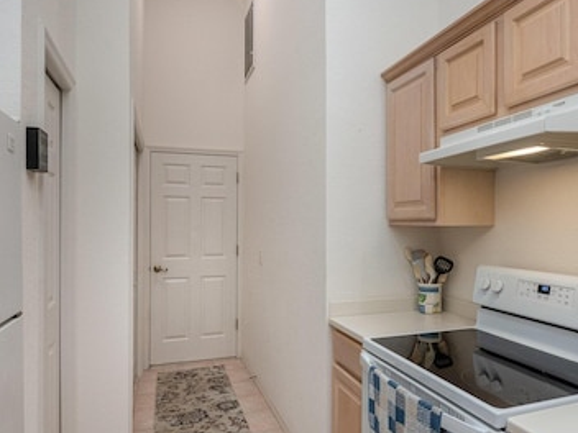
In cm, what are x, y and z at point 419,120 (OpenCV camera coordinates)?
(63, -45, 201)

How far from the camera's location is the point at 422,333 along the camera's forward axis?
6.05 ft

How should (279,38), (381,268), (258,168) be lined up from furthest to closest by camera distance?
(258,168), (279,38), (381,268)

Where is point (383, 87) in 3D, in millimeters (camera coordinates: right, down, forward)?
(527, -701, 2341)

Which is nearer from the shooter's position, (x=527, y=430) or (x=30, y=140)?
(x=527, y=430)

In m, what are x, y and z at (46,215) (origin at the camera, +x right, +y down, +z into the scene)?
(-1.01, 0.00, 2.01)

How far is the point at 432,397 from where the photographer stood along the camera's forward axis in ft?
4.26

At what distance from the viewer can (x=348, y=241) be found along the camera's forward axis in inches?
88.6

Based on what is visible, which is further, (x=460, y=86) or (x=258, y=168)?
(x=258, y=168)

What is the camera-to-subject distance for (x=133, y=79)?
299 cm

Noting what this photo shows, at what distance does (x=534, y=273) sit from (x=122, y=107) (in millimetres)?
2295

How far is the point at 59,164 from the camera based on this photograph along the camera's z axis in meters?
2.45

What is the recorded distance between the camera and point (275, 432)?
2.92 metres

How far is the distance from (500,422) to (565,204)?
98cm

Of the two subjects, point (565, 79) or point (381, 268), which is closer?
point (565, 79)

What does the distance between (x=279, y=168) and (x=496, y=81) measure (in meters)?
1.79

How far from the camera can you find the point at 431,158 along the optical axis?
1.71 meters

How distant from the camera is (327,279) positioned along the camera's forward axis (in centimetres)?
223

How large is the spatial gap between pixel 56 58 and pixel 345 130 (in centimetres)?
132

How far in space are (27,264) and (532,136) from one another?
1.63 metres

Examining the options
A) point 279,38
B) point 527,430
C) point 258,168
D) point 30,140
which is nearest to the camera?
point 527,430

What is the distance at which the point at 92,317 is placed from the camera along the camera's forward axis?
8.36 ft

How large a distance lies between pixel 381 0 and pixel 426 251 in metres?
1.40
